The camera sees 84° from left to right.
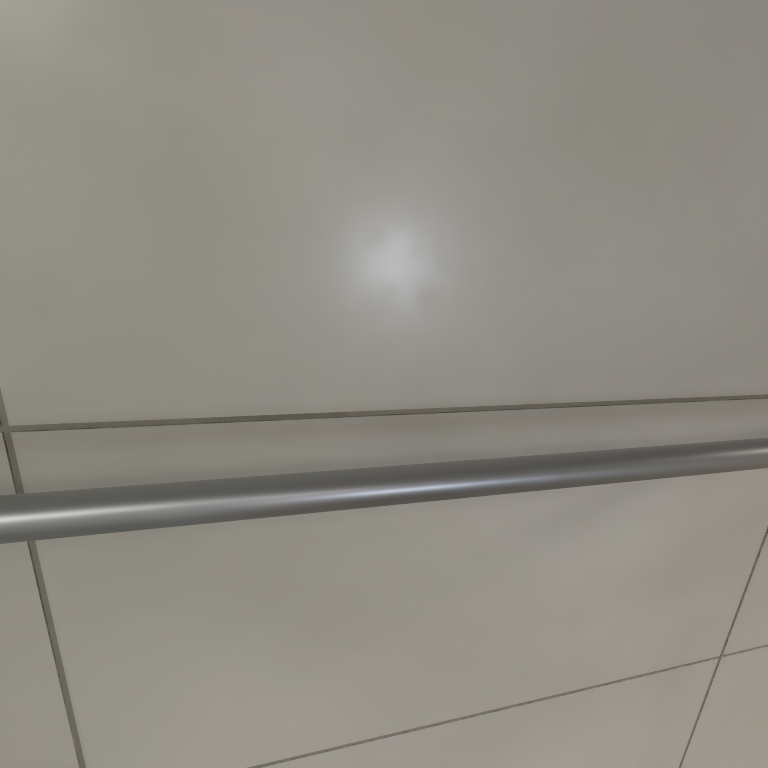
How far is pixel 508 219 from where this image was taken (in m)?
0.258

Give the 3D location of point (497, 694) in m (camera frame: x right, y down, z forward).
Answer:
(0.104, 0.284, 0.389)

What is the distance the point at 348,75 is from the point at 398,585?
1.076 ft

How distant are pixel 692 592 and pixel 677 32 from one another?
46.0cm

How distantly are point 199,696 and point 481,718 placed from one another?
0.833 feet

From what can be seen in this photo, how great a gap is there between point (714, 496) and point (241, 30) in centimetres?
48.5

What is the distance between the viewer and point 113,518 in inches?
6.63

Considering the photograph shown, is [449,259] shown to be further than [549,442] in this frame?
No

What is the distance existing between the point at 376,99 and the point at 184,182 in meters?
0.107

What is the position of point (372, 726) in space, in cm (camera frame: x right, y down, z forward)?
(-1.0, 29.1, 36.2)

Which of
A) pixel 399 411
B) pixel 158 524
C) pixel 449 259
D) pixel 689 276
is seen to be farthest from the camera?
pixel 689 276

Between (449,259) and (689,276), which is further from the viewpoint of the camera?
(689,276)

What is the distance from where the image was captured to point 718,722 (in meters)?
0.504

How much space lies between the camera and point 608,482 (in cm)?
23.0

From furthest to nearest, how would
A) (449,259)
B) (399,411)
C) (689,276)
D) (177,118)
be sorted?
(689,276), (399,411), (449,259), (177,118)

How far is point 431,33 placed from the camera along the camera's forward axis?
0.219 m

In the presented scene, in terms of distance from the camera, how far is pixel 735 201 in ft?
0.964

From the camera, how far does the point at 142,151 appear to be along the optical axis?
0.669ft

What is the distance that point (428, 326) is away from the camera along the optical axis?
0.266m

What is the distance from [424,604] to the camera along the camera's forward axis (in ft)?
1.098

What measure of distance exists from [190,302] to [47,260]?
0.066 meters

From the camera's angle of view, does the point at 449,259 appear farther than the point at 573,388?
No

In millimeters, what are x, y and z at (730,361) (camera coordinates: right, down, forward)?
(274, -18, 337)
